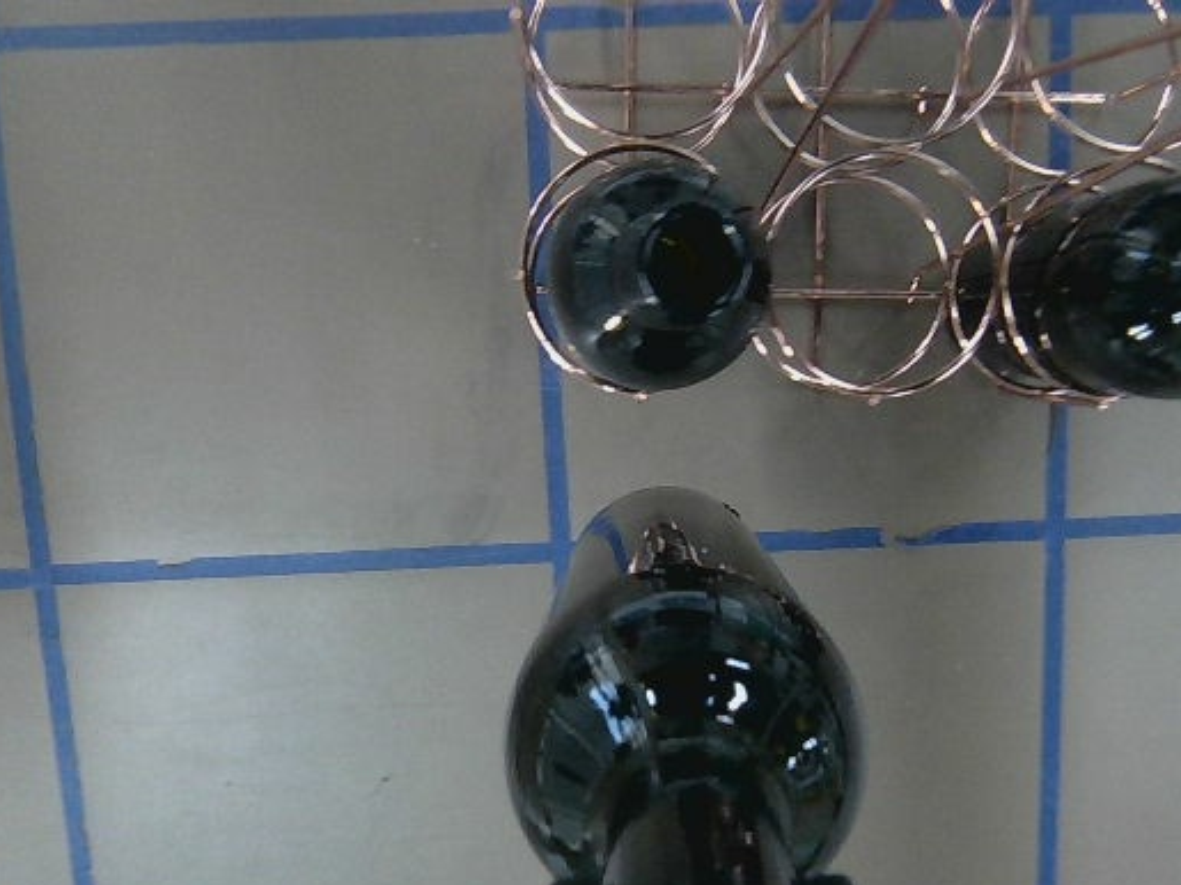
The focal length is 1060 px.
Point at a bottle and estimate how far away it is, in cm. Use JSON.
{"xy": [1159, 287], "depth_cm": 32.5}
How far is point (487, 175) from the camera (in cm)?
47.5
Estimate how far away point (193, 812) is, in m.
0.519
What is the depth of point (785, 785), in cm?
18.9
